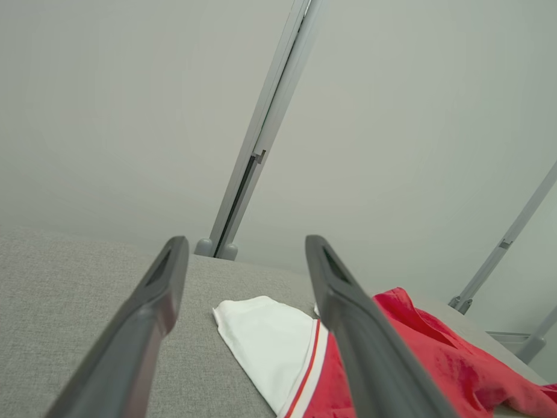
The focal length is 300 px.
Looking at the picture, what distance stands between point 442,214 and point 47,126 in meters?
1.106

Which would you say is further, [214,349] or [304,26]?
[304,26]

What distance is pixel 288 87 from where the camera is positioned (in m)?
0.685

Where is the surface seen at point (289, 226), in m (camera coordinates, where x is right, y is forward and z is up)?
(0.030, 0.839, -0.049)

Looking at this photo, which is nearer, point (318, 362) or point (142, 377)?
point (142, 377)

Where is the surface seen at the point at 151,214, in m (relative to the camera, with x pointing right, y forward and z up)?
(-0.307, 0.694, -0.012)

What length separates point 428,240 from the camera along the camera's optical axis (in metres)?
1.036

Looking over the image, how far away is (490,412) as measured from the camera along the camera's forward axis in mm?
332

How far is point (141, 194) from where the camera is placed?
667mm

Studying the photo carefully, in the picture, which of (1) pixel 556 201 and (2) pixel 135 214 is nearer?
(2) pixel 135 214

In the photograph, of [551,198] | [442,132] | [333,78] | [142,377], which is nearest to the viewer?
[142,377]

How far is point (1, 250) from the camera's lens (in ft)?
0.919

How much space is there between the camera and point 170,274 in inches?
3.21

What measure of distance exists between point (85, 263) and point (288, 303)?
25.6 centimetres

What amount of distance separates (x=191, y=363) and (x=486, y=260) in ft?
4.229

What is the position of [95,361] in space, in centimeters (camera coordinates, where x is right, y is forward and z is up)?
(-3.9, 5.7, -3.2)

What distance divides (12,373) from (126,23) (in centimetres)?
58.8

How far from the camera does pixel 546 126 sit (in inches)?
38.96

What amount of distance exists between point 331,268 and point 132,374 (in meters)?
0.060

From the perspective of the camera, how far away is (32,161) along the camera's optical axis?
0.563 metres

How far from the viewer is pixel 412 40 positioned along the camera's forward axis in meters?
0.736

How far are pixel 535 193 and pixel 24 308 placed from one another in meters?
1.442

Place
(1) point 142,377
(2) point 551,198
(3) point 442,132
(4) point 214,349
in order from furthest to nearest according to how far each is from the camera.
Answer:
(2) point 551,198 → (3) point 442,132 → (4) point 214,349 → (1) point 142,377
